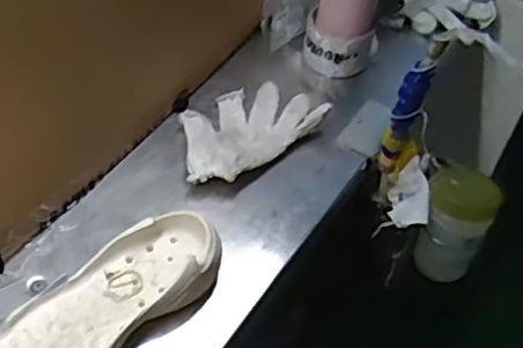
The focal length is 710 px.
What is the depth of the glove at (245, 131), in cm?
78.7
